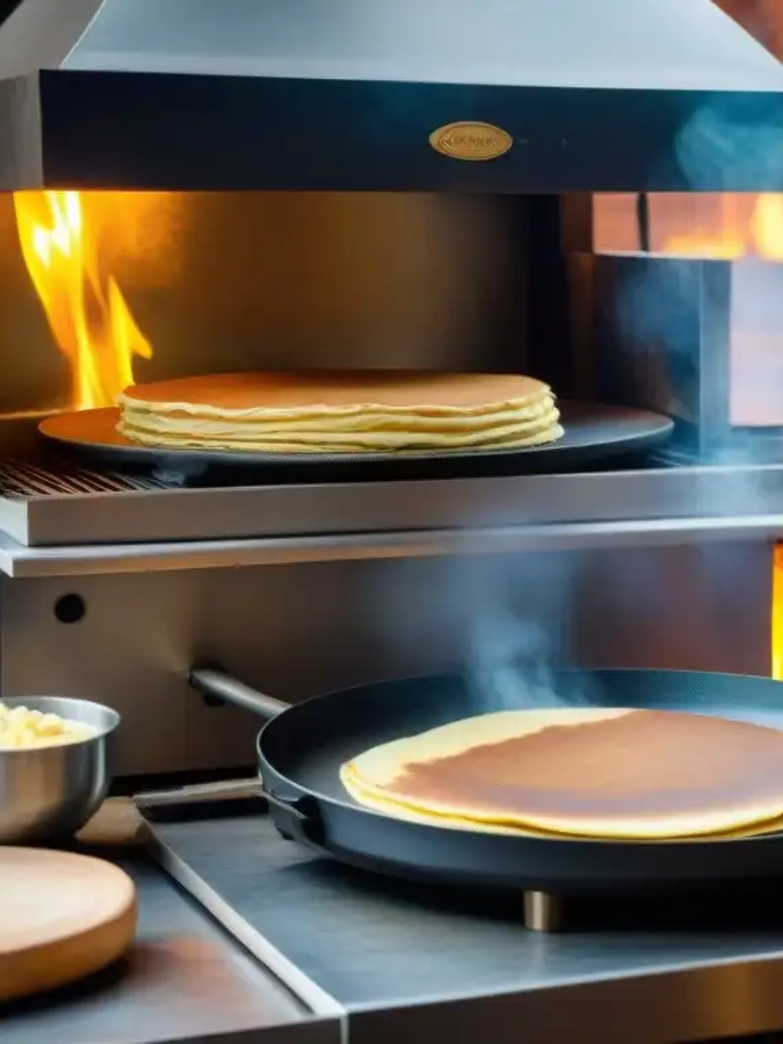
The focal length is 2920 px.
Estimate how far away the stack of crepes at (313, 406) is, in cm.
206.8
